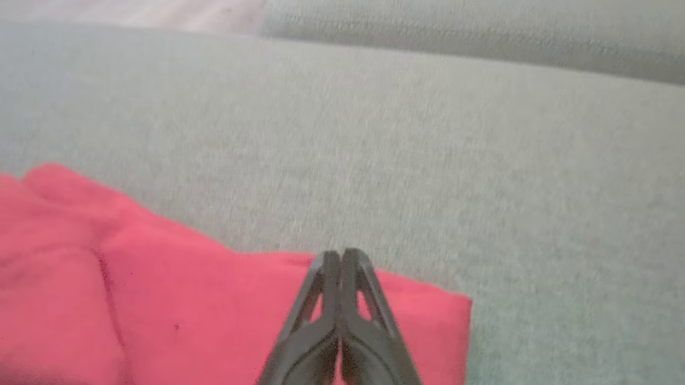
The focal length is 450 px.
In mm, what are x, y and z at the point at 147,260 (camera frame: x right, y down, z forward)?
(-69, 24, 155)

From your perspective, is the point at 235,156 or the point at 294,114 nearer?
the point at 235,156

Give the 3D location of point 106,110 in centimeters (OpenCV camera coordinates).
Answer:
(-14.7, -5.1, 27.8)

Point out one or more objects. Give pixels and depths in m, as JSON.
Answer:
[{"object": "garment", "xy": [163, 319], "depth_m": 0.140}]

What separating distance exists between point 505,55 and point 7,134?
44.0 cm

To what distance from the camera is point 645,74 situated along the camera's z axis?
457mm

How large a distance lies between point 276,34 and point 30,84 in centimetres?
28.7

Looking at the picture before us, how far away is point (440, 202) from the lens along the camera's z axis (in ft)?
0.704

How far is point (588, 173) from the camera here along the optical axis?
0.767 feet

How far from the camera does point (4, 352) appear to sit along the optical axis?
0.372ft

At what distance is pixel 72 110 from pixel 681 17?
576 millimetres

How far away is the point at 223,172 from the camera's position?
0.229 m

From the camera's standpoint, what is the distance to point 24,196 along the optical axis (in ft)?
0.539

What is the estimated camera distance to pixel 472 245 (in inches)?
7.69

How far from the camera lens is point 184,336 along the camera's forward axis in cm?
13.6

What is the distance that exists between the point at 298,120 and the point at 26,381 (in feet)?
0.622

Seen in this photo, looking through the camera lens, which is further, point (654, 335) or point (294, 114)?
point (294, 114)
